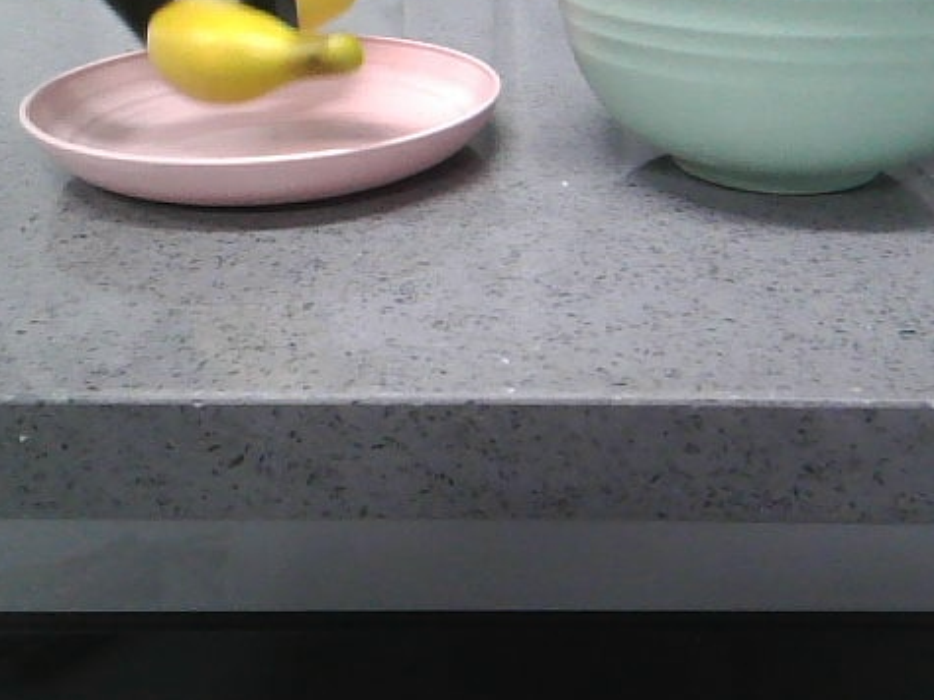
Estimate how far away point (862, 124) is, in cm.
32.2
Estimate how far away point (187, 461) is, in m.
0.26
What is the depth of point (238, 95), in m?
0.33
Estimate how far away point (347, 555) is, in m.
0.29
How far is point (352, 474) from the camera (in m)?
0.26
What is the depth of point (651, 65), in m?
0.33
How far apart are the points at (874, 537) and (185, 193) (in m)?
0.25
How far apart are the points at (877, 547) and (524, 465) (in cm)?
11.7
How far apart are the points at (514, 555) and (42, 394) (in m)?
0.14
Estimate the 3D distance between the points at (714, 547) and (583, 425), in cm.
7.3
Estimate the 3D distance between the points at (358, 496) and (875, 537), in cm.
15.5
